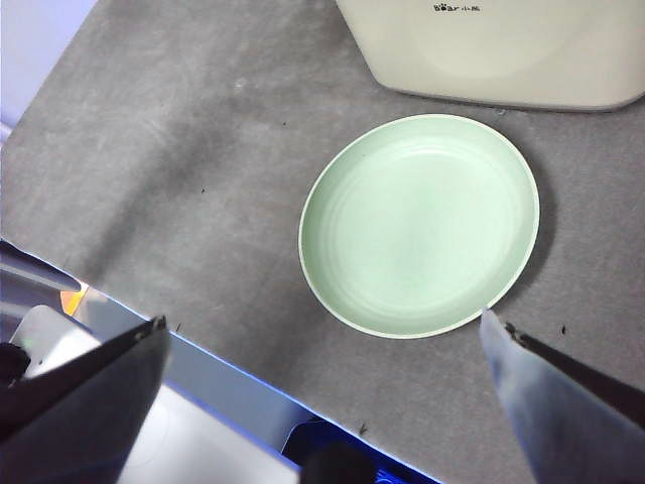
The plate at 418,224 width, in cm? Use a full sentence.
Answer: The true width of the plate at 418,224 is 19.5 cm.
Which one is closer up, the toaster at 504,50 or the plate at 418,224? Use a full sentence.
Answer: Looking at the toaster at 504,50 and the plate at 418,224, what sits nearer the lens is the toaster.
